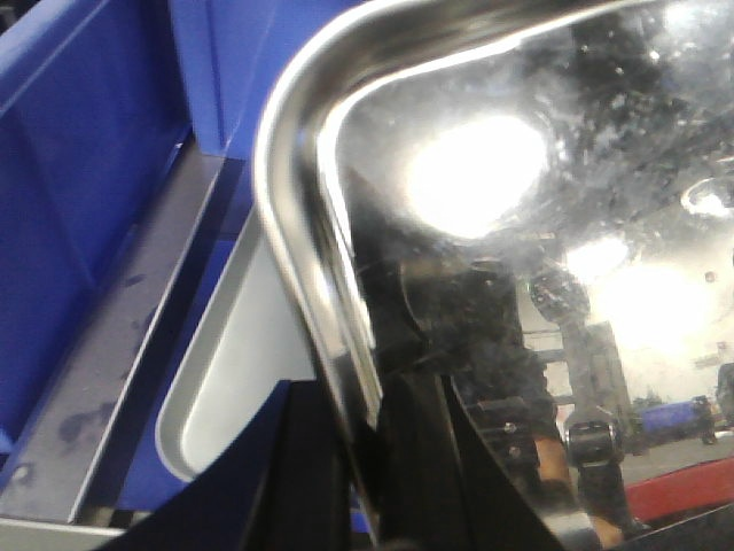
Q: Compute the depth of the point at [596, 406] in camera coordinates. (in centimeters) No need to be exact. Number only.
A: 15
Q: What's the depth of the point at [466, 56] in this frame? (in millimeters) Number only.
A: 132
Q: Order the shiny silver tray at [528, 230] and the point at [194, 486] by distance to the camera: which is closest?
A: point at [194, 486]
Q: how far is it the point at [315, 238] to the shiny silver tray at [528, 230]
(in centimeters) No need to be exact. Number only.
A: 5
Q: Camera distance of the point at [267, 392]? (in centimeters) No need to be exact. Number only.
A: 34
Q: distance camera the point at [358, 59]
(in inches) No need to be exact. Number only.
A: 5
